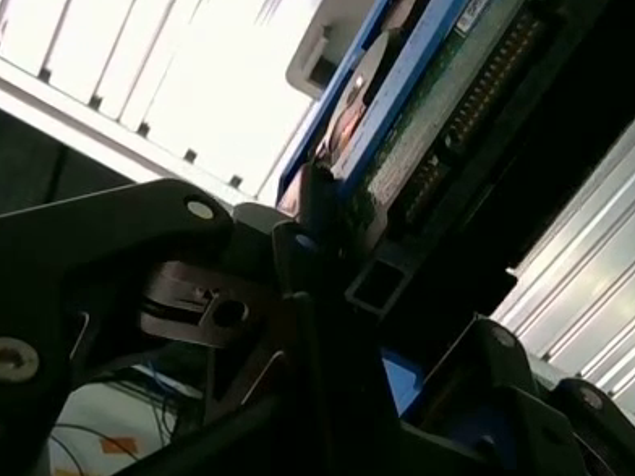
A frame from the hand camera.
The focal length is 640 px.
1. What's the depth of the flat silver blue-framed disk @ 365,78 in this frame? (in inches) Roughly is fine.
It's about 7 inches away.
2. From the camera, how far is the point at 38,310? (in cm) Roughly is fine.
Depth: 8 centimeters.
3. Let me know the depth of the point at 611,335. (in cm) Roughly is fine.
56 centimeters, roughly.
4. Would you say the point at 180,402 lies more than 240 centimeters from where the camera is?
no
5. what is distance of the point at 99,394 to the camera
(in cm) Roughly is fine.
Approximately 148 centimeters.
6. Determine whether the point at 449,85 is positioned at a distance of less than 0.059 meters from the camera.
no
